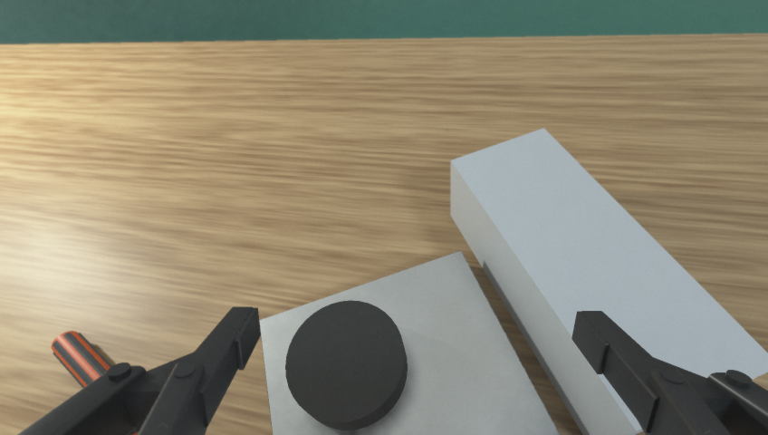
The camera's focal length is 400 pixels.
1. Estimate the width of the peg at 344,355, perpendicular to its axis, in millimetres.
Approx. 51 mm
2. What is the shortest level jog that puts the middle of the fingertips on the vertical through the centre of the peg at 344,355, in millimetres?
Approx. 34 mm
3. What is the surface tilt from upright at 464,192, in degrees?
Approx. 0 deg
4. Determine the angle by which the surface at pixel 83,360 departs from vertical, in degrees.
Approx. 83 deg
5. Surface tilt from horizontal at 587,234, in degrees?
Approx. 0 deg
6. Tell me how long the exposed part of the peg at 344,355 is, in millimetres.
Approx. 15 mm
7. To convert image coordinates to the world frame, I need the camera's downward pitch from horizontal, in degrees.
Approx. 51 deg
